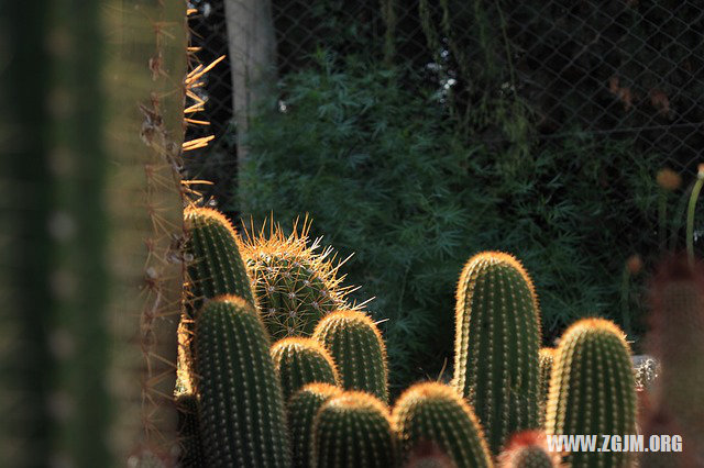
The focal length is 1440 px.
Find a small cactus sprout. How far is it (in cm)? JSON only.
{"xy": [497, 344], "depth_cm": 180.9}
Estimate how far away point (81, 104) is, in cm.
132.8
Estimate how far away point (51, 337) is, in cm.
131.2
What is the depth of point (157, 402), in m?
1.75
